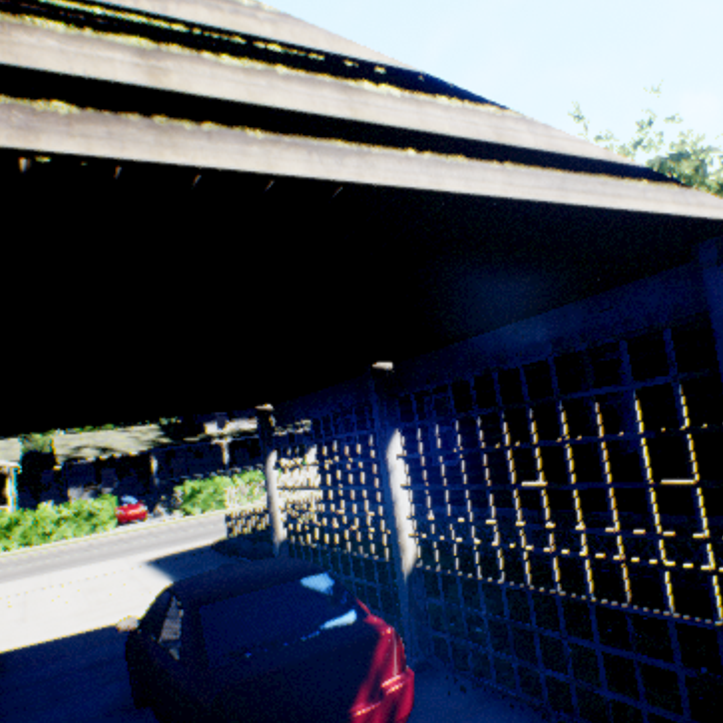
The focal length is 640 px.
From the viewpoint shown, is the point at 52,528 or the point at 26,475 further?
the point at 26,475

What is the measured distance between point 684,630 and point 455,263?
6.08m

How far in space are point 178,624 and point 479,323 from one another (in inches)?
158

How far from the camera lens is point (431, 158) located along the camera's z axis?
2.50 meters

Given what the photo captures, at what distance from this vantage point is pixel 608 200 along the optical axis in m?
2.91

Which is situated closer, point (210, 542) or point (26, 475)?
point (210, 542)

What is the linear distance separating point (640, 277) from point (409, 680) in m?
3.94

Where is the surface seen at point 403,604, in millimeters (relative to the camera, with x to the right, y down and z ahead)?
(554, 2929, 7614)

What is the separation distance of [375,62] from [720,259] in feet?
8.04

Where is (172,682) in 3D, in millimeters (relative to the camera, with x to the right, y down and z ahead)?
(-1565, 2757, 5716)

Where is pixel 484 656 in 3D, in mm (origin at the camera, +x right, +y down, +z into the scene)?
(1509, 3515, 7371)

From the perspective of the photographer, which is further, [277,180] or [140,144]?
[277,180]

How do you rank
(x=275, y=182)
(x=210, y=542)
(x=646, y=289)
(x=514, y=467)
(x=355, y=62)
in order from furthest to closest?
(x=210, y=542) > (x=514, y=467) > (x=646, y=289) > (x=355, y=62) > (x=275, y=182)

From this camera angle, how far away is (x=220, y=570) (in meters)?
7.24

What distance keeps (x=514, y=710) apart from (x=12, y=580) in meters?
20.9

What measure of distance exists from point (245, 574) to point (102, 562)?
18375 millimetres

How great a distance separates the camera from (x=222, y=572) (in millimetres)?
7070

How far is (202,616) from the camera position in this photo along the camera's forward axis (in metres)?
5.95

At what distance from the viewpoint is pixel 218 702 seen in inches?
195

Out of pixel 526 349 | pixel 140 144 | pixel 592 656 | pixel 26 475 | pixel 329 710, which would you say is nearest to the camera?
pixel 140 144

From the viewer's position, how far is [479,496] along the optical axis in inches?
505

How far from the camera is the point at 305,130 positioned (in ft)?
7.51

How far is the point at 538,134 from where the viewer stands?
2.78 metres
